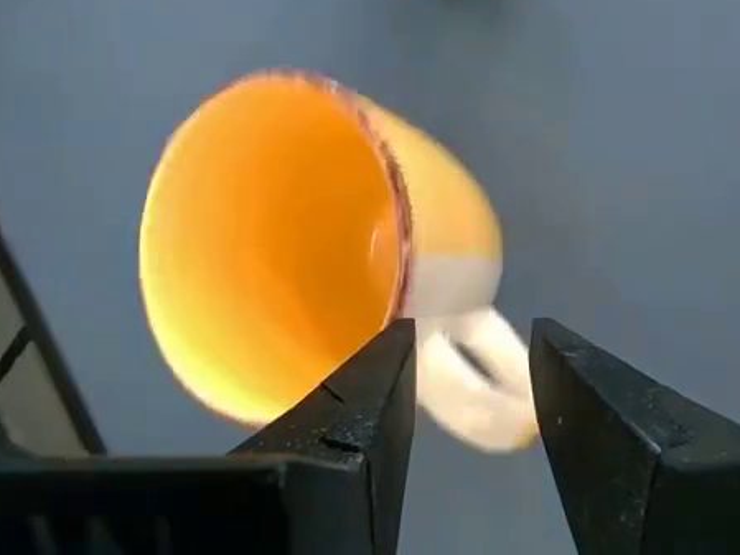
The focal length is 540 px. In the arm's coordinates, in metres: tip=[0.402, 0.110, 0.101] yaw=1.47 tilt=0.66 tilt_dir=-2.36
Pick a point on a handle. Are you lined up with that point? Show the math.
Handle: at (478, 405)
Going straight down, the gripper lands at: (607, 319)
Offset right in the picture ~ -0.015 m
Offset up in the picture ~ -0.019 m
Picture right, in the arm's axes = (cos(yaw), sin(yaw)) = (cos(1.47), sin(1.47)) = (0.101, 0.995)
Picture up, in the arm's axes = (-sin(yaw), cos(yaw)) = (-0.995, 0.101)
Move = offset right * picture right + offset up * picture up = -0.015 * (0.101, 0.995) + (-0.019) * (-0.995, 0.101) = (0.017, -0.017) m
Goal = tip + move = (0.402, 0.110) + (0.017, -0.017) = (0.419, 0.093) m
Length of the move = sqrt(0.017**2 + (-0.017)**2) = 0.024 m
Lined up (within 0.02 m)? 0.024 >= 0.02, so no
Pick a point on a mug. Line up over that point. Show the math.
Mug: at (322, 224)
Going straight down, the gripper lands at: (607, 319)
Offset right in the picture ~ -0.082 m
Offset up in the picture ~ 0.033 m
Picture right, in the arm's axes = (cos(yaw), sin(yaw)) = (cos(1.47), sin(1.47)) = (0.101, 0.995)
Picture up, in the arm's axes = (-sin(yaw), cos(yaw)) = (-0.995, 0.101)
Move = offset right * picture right + offset up * picture up = -0.082 * (0.101, 0.995) + 0.033 * (-0.995, 0.101) = (-0.041, -0.078) m
Goal = tip + move = (0.402, 0.110) + (-0.041, -0.078) = (0.361, 0.032) m
Length of the move = sqrt((-0.041)**2 + (-0.078)**2) = 0.088 m
Lined up to begin with (within 0.02 m)? 0.088 >= 0.02, so no
